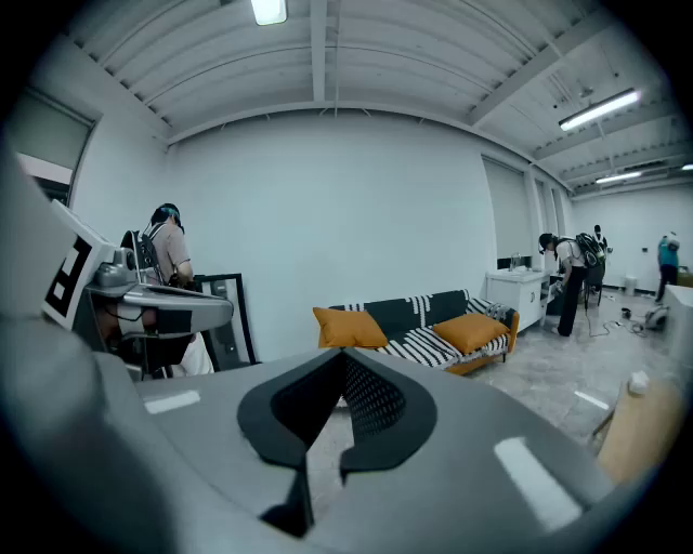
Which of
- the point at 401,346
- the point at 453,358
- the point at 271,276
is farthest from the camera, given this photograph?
the point at 271,276

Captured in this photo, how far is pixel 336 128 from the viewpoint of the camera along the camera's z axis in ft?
4.487

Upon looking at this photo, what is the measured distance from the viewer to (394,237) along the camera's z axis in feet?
4.926

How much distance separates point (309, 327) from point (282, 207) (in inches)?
45.55

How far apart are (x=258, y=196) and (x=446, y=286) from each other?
2120 mm

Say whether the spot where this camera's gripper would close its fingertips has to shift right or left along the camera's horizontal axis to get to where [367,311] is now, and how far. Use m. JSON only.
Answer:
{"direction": "right", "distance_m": 0.218}

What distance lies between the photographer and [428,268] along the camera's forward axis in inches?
61.18

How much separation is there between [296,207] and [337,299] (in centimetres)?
93.4

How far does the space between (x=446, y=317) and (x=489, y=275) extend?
0.828 metres

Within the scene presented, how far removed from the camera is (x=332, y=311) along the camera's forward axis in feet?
4.026

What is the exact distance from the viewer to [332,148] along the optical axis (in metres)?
1.386

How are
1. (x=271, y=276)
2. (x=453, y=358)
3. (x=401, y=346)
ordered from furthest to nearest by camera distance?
(x=271, y=276), (x=401, y=346), (x=453, y=358)

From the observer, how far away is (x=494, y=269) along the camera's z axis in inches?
64.69

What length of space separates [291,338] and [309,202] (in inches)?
50.99

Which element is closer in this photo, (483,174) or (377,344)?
(377,344)

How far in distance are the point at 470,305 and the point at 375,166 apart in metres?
1.757

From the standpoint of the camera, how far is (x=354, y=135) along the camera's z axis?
1.391 m

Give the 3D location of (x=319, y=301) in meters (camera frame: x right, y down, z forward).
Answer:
(-0.228, 0.246, 1.486)

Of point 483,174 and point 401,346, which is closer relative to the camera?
point 401,346

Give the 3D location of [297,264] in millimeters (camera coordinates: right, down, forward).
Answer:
(-430, -93, 1446)

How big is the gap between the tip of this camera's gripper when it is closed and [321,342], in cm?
108.7

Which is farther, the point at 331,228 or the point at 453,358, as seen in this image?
the point at 331,228

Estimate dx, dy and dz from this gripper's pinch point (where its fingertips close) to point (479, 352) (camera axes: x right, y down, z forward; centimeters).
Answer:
(98.1, 50.9, 81.2)

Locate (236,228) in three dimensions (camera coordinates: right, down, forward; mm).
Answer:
(-1033, -440, 1368)

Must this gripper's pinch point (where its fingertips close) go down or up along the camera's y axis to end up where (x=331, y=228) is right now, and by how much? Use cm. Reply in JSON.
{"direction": "up", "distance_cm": 47.1}

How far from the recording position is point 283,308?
1.463 meters

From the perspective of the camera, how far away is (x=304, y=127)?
1.338 meters
